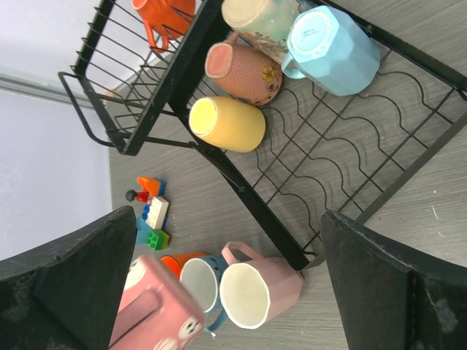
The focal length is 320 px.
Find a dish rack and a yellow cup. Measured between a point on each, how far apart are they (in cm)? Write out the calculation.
Dish rack: at (346, 147), depth ≈ 42.6 cm
Yellow cup: at (227, 121), depth ≈ 44.9 cm
Difference in the image plane ≈ 16.5 cm
Depth difference = 44.9 - 42.6 = 2.3 cm
Distance = √(difference in the image plane² + depth difference²) = √(16.5² + 2.3²) = 16.7 cm
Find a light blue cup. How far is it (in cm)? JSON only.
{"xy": [333, 57], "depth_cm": 33.9}
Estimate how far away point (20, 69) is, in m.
0.749
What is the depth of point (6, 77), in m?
0.761
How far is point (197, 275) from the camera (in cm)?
49.4
